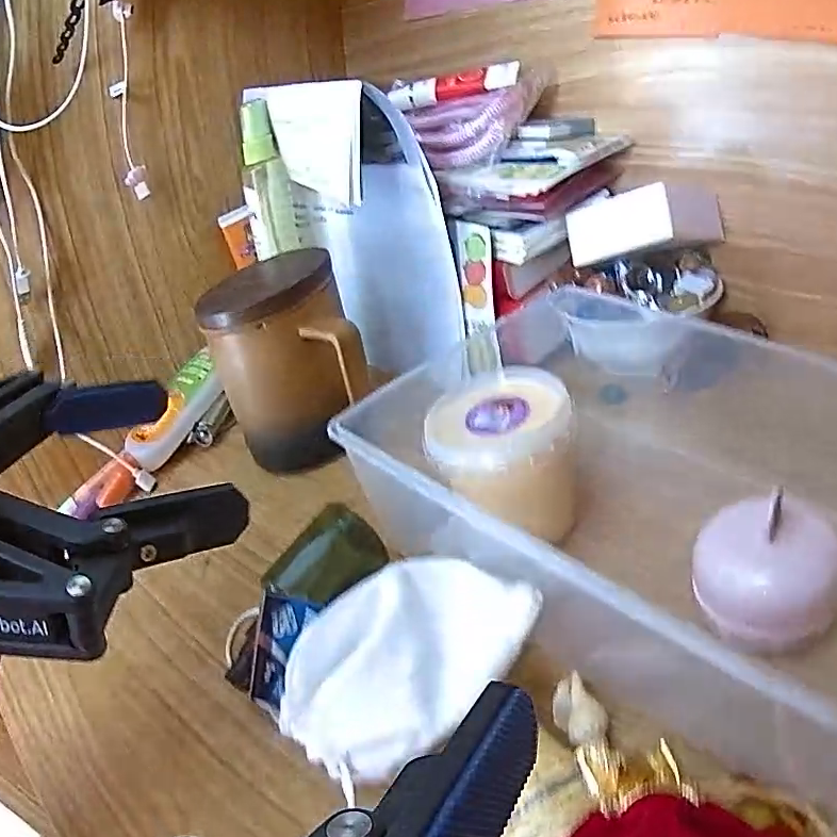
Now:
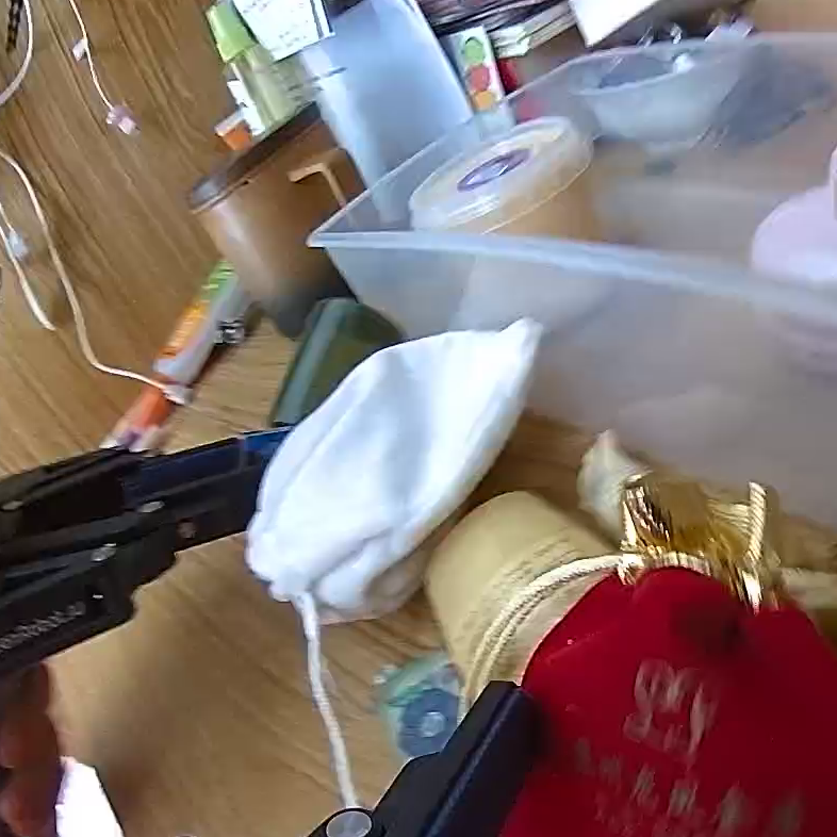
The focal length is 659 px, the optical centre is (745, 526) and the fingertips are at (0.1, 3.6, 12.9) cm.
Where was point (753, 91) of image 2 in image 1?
[705, 351]
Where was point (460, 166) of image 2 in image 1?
[466, 396]
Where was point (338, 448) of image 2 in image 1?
[372, 658]
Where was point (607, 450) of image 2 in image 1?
[575, 688]
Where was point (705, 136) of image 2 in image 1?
[658, 376]
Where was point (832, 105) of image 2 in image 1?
[771, 377]
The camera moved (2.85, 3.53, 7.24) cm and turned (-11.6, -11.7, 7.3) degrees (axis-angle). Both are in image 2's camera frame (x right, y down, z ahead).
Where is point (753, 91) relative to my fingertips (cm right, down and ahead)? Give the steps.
In image 1: (705, 351)
Lens distortion: too large to triangulate
Estimated depth ≈ 22.8 cm
Right of the camera ≈ 0.3 cm
Down from the camera ≈ -17.9 cm
From the fingertips = (right, down, depth) − fingertips = (0.3, -17.9, 22.8) − (0.1, 3.6, 12.9) = (0.2, -21.5, 9.9) cm
If I closed now, would that point be between the fingertips? no
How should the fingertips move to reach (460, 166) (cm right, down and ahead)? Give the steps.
In image 1: (466, 396)
Lens distortion: too large to triangulate
Estimated depth ≈ 20.9 cm
Right of the camera ≈ -11.0 cm
Down from the camera ≈ -13.9 cm
From the fingertips = (right, down, depth) − fingertips = (-11.0, -13.9, 20.9) − (0.1, 3.6, 12.9) = (-11.1, -17.5, 8.0) cm
If I closed now, would that point be between the fingertips? no
